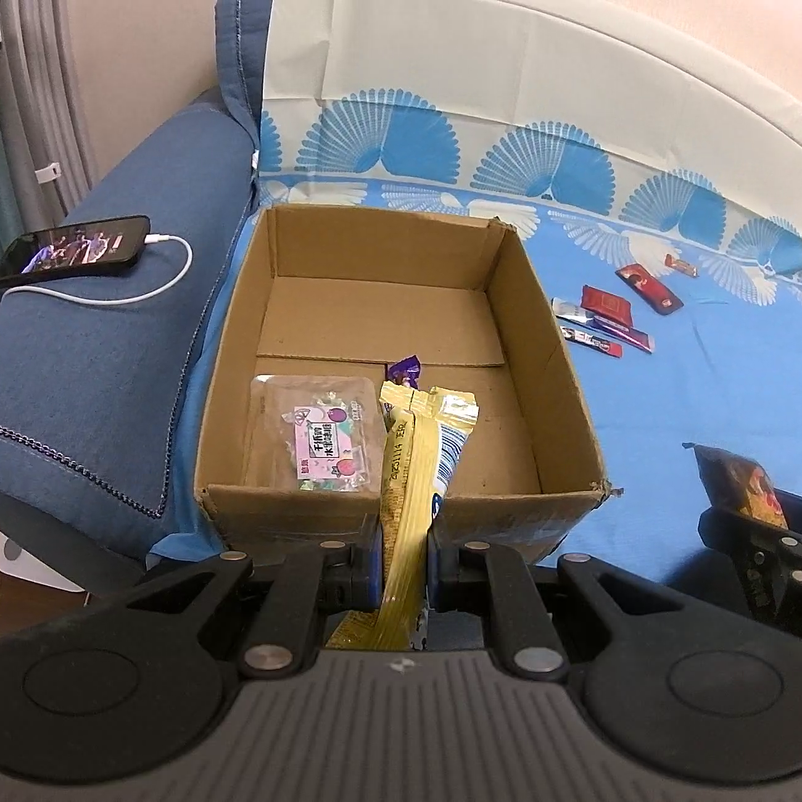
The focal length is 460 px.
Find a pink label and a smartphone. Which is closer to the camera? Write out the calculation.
Pink label: pixel (324, 446), depth ≈ 38.8 cm
Smartphone: pixel (101, 246), depth ≈ 32.6 cm
Comparison: 32.6 < 38.8
Closer to the camera: smartphone
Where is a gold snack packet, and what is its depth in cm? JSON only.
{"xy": [430, 430], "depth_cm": 15.8}
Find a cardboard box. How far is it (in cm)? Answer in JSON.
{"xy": [341, 290], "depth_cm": 53.0}
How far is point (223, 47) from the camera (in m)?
0.505
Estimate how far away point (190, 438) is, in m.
0.403
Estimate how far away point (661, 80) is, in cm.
56.1
